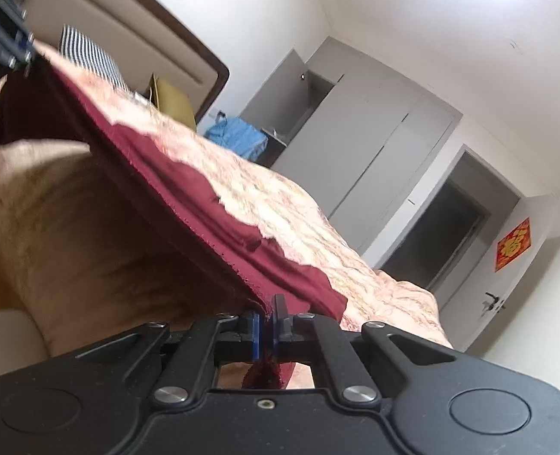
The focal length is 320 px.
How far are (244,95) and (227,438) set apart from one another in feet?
10.78

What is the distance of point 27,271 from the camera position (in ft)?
0.77

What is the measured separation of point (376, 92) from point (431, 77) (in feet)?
2.14

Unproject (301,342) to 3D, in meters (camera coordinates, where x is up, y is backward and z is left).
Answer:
(-0.036, -0.095, -0.007)

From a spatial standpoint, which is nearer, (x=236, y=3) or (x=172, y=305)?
(x=172, y=305)

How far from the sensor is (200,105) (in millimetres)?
2327

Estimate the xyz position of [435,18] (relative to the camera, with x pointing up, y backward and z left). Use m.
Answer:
(1.780, -2.086, -1.352)

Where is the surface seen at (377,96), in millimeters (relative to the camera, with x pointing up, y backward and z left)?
(1390, -3107, -1051)

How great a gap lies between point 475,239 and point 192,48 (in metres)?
4.08

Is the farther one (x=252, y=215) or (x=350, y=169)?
(x=350, y=169)

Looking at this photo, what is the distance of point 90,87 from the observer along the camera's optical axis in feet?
2.35

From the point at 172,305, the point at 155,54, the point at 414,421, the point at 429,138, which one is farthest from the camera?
the point at 429,138

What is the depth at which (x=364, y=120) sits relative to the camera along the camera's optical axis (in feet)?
10.30

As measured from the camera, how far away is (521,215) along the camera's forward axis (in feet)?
7.77

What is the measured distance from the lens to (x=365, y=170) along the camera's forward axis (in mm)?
3109

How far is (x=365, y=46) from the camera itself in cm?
316.1

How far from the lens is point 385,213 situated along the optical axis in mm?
3032

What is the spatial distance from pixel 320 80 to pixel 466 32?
71.17 inches

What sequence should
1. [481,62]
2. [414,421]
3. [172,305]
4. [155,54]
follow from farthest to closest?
[481,62], [155,54], [172,305], [414,421]

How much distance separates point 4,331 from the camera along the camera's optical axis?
19.0 cm

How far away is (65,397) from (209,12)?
2668mm

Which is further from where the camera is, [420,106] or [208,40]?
[420,106]

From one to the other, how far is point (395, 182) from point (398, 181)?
0.03m
